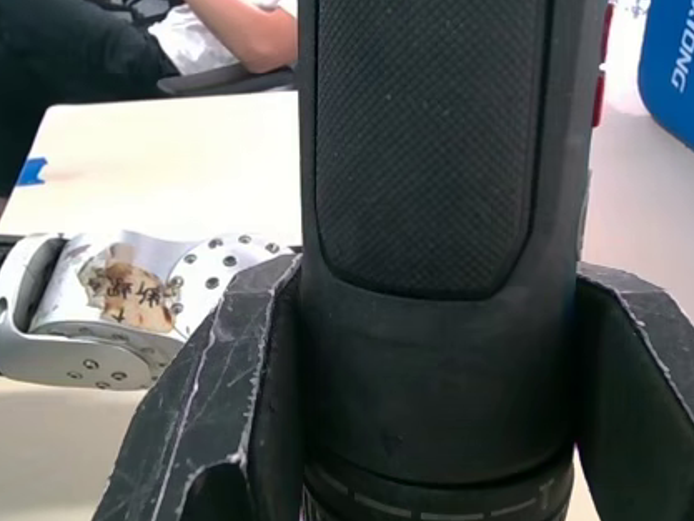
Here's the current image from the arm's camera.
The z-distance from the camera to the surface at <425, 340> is 7.3 cm.
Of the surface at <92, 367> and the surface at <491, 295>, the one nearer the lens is the surface at <491, 295>.
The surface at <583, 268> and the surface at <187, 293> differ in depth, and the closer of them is the surface at <583, 268>.
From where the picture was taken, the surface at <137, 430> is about 6.4 cm away.
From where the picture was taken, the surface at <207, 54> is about 123.6 cm away.
